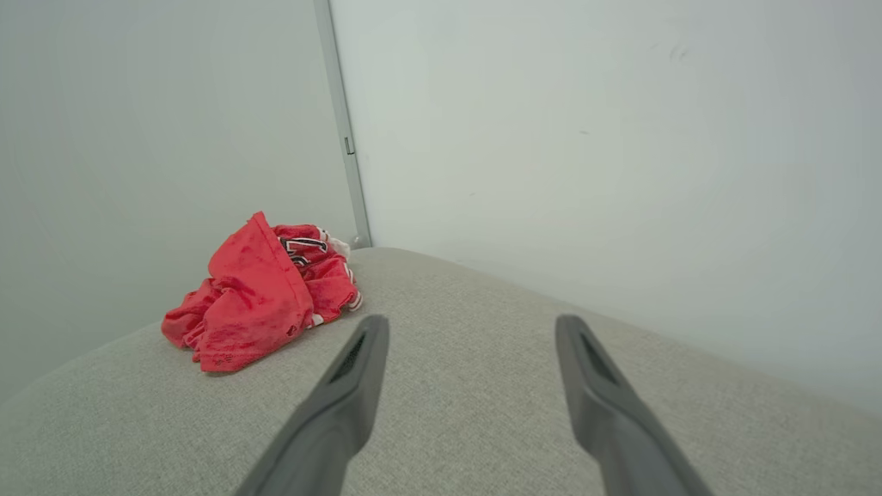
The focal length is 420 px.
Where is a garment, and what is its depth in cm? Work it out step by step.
Location: (279, 289)
Edge pixels: (164, 334), (333, 246)
Apparent size = sqrt((333 - 164)**2 + (334 - 246)**2) = 191 px
Actual size ~ 19.7 cm
Depth = focal length * actual size / apparent size = 420 * 19.7 / 191 = 43.3 cm
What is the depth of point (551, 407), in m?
0.314
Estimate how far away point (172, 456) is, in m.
0.294
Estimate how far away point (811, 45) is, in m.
0.369
